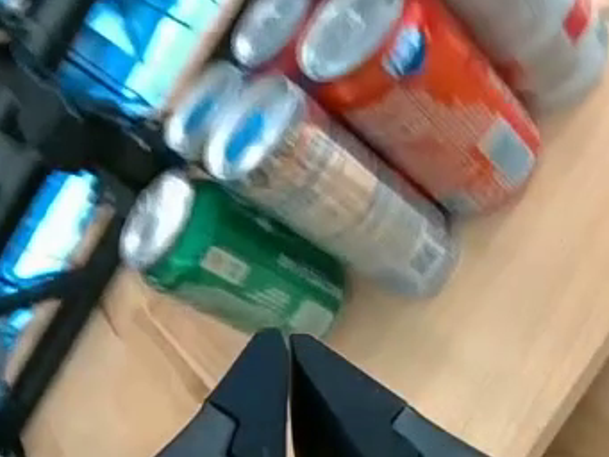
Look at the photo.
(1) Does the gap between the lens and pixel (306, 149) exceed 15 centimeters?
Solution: Yes.
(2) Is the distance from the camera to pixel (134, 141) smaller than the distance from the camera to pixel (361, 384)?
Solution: No.
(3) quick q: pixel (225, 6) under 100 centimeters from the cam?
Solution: Yes.
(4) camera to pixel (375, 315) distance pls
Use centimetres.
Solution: 33.3 centimeters.
